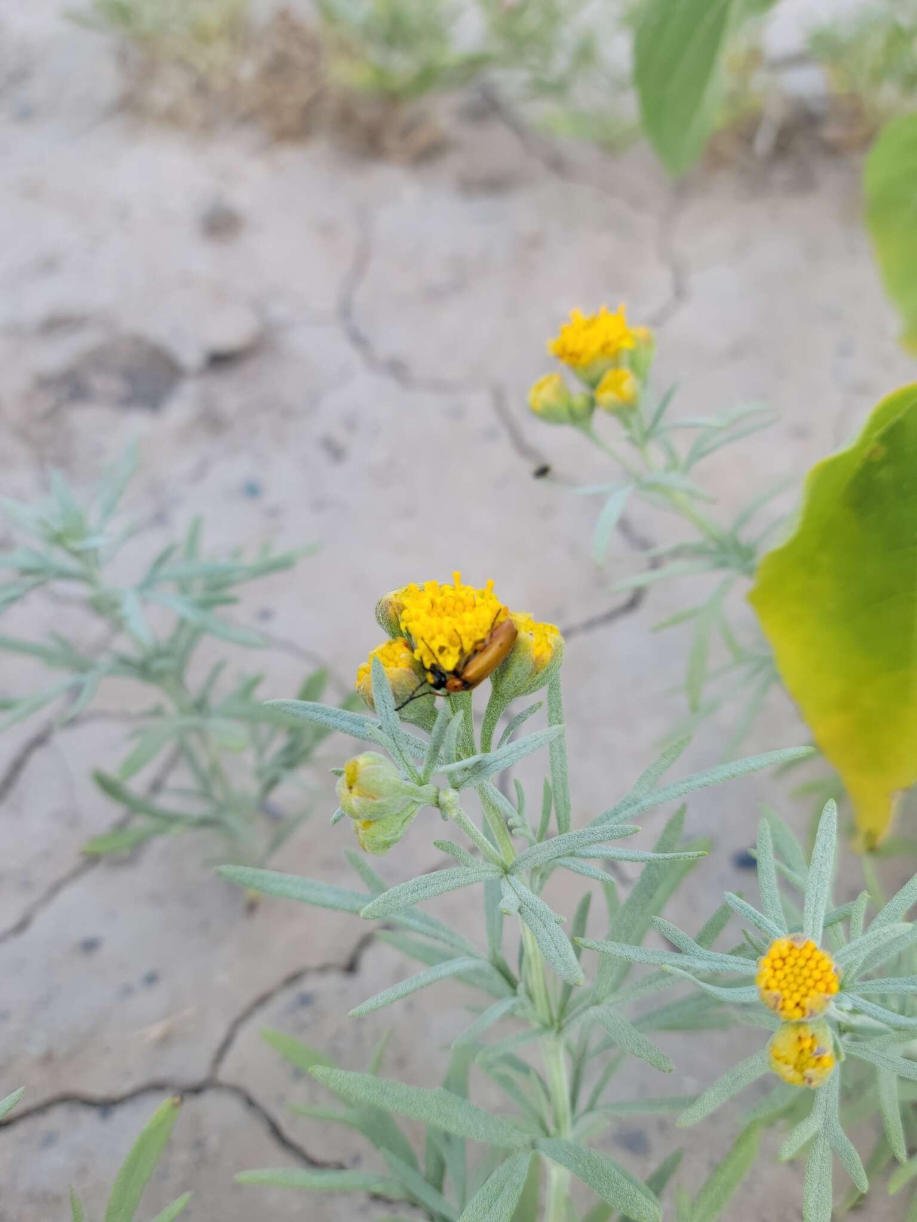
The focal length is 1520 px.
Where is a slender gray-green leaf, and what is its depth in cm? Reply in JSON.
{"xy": [423, 1107], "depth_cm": 16.5}
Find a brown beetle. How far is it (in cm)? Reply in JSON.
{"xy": [470, 665], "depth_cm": 14.8}
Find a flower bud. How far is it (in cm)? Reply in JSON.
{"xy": [379, 790], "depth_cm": 14.5}
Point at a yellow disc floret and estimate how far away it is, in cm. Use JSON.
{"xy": [448, 621], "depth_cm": 14.8}
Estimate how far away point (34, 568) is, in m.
0.22
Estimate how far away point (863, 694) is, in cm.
19.3
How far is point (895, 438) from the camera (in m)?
0.18
